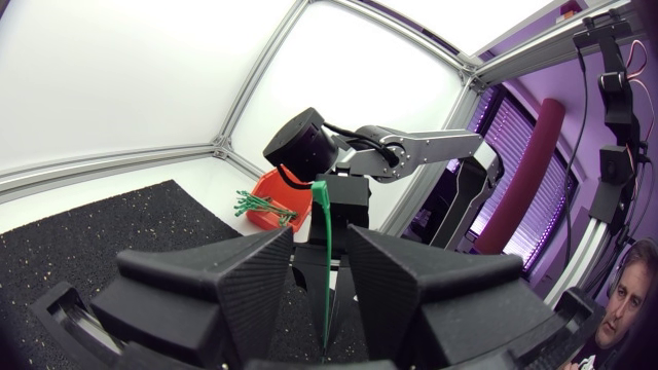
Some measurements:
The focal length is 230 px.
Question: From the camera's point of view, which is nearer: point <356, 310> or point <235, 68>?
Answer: point <356, 310>

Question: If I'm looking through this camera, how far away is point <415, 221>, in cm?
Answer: 149.3 cm

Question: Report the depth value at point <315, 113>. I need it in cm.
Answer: 22.9 cm

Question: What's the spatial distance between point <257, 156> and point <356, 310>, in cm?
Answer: 64.4 cm

